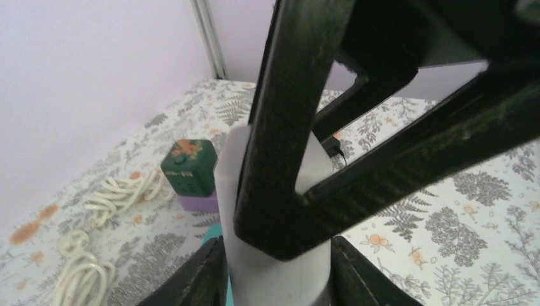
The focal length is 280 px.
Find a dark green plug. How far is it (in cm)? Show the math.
Position in the image: (188, 164)
Opposite edges: (188, 139), (188, 196)
Span in the image = 196 - 139 = 57 px
Actual span ≈ 7.5 cm
Distance = focal length × actual span / span in the image = 280 × 7.5 / 57 = 36.8 cm
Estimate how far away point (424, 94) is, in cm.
55.1
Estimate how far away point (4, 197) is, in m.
0.416
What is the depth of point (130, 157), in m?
0.525
